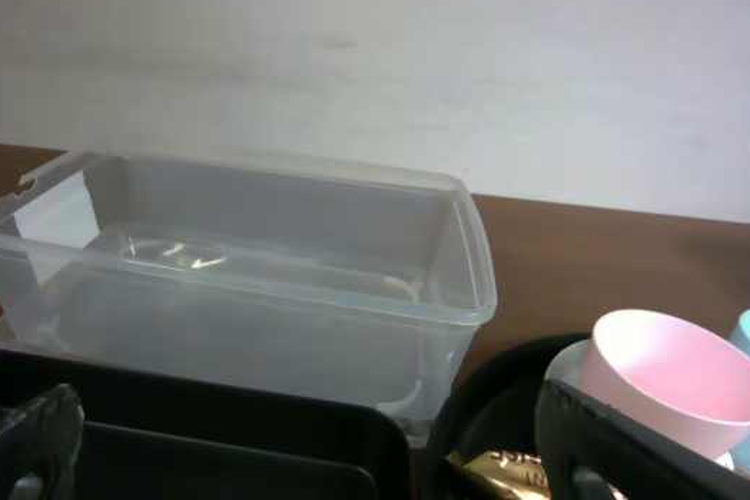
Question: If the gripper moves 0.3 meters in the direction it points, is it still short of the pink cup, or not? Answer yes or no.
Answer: no

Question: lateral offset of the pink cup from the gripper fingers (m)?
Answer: right: 0.206 meters

